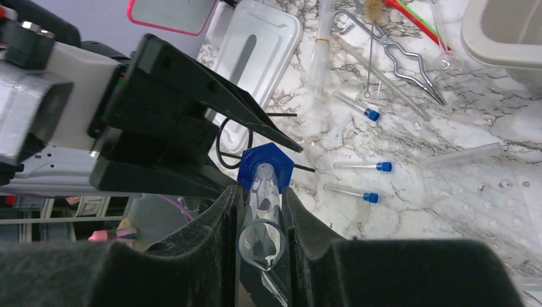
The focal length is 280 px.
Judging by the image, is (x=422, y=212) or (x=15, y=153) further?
(x=422, y=212)

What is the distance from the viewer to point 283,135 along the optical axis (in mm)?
202

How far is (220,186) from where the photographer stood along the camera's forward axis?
20.1 centimetres

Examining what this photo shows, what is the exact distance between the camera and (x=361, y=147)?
396mm

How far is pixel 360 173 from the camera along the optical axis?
1.286 feet

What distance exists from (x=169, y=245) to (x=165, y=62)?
124mm

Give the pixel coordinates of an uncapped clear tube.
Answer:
(263, 211)

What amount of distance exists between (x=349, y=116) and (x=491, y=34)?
224 millimetres

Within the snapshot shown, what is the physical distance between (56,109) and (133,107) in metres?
0.04

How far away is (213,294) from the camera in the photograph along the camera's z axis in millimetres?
64

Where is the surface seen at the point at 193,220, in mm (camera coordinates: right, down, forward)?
(-27, 22, 95)

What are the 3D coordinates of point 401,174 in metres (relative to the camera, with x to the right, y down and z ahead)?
(0.165, 0.025, 0.353)

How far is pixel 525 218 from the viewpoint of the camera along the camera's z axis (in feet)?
0.88

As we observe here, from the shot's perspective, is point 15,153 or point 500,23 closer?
point 15,153

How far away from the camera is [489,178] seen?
0.954 feet

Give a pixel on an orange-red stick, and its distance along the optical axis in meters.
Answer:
(422, 22), 0.354 meters

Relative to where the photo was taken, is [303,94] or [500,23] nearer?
[500,23]

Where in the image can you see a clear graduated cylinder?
[262,240]

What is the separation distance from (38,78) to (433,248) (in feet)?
0.52

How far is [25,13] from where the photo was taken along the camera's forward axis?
0.555 ft
